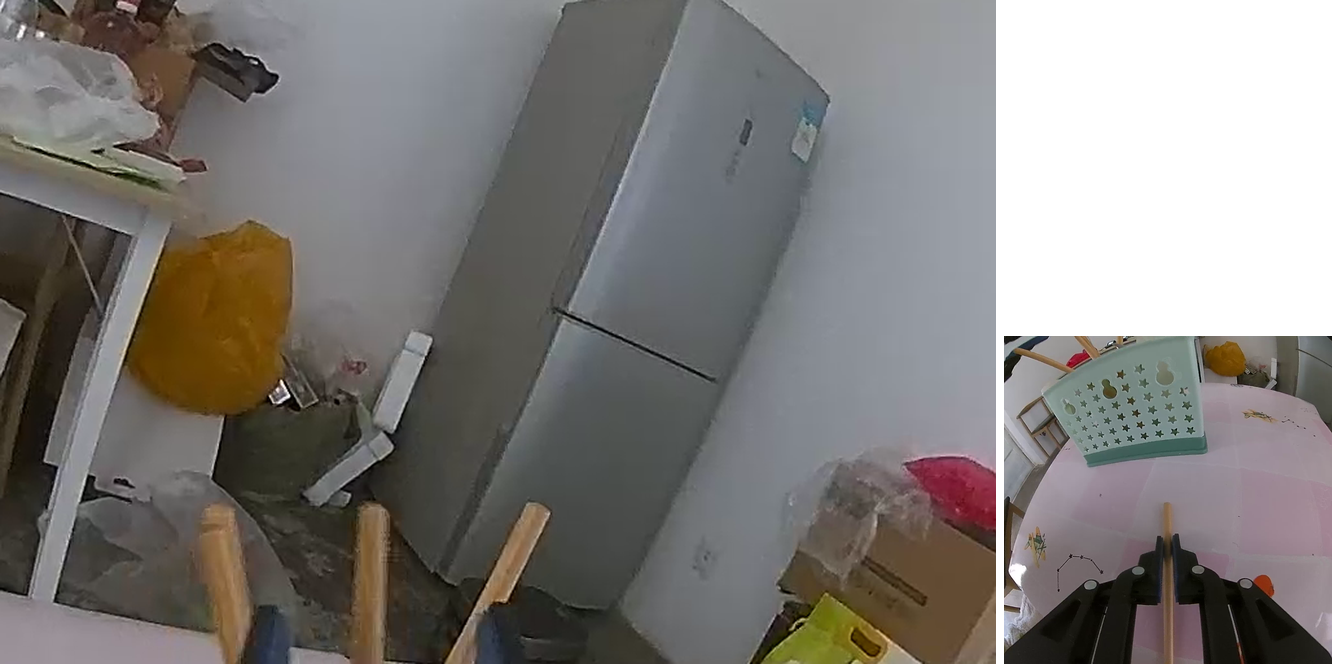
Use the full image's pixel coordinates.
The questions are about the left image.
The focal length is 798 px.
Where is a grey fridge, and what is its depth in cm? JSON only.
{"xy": [628, 284], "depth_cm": 183.5}
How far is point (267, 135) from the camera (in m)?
2.006
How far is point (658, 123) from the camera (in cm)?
170.0
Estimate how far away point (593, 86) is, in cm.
189.5
